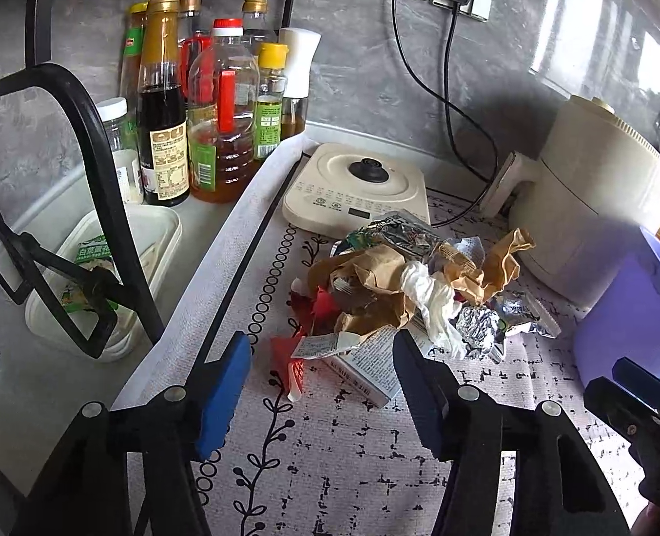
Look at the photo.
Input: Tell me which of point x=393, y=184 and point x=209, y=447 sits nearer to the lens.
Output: point x=209, y=447
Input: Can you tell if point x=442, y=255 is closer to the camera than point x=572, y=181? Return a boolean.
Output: true
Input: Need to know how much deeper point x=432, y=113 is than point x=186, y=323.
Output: 20.6 cm
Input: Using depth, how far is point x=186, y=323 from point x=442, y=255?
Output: 20.8 cm
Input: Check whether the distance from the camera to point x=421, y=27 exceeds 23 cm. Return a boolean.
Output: true
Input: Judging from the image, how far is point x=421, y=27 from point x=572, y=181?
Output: 30.1 cm
